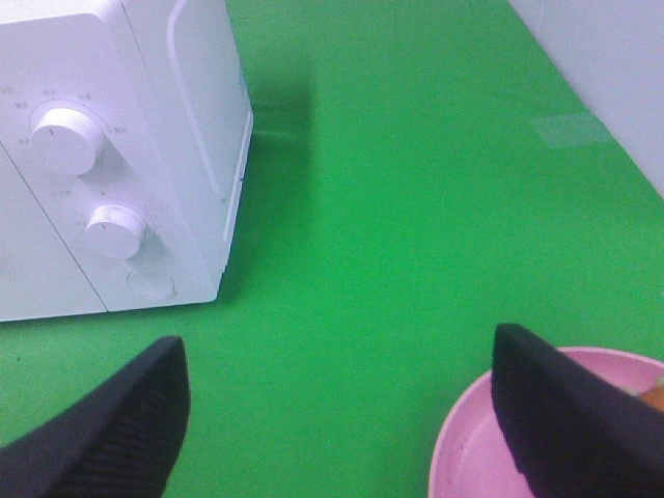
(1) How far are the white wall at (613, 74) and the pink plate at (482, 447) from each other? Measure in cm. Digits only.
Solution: 41.3
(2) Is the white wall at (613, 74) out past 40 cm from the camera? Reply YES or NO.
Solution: YES
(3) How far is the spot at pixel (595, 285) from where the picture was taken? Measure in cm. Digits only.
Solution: 42.4
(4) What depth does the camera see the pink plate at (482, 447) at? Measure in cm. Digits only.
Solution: 32.5
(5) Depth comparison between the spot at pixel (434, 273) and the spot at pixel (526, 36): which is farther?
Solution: spot at pixel (526, 36)
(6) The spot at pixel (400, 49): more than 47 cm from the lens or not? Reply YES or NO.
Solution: YES
